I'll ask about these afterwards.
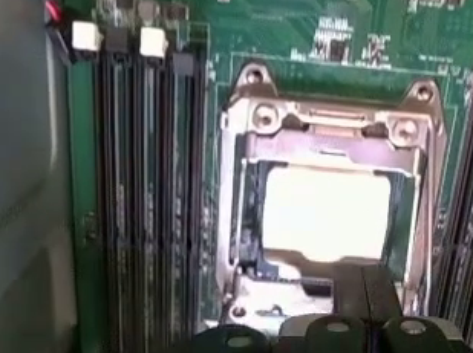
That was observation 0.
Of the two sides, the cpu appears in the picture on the right.
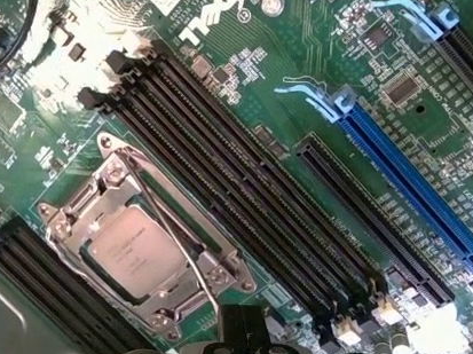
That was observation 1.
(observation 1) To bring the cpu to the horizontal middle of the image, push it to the right.
